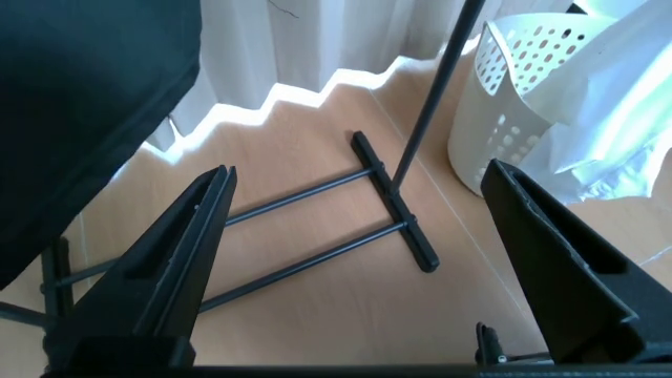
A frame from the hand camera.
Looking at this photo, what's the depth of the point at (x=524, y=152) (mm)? 664mm
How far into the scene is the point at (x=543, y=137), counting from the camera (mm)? 597mm
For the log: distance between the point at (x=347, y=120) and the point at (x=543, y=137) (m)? 0.531m
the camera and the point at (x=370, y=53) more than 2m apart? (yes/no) no
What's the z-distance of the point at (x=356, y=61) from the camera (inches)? 40.6in
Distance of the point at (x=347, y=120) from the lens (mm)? 1001mm
